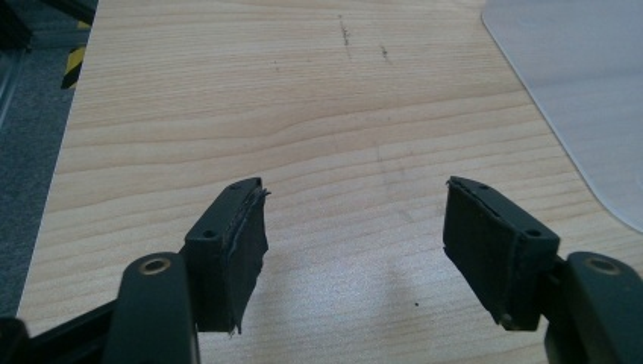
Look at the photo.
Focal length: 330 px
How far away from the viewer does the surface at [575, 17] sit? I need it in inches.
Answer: Around 8.5 in.
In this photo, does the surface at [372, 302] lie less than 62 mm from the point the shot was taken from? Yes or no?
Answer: No.
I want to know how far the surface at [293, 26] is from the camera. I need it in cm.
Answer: Around 20.3 cm.
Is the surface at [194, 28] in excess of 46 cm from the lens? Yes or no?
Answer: No.
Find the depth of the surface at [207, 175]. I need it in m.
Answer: Around 0.149 m.
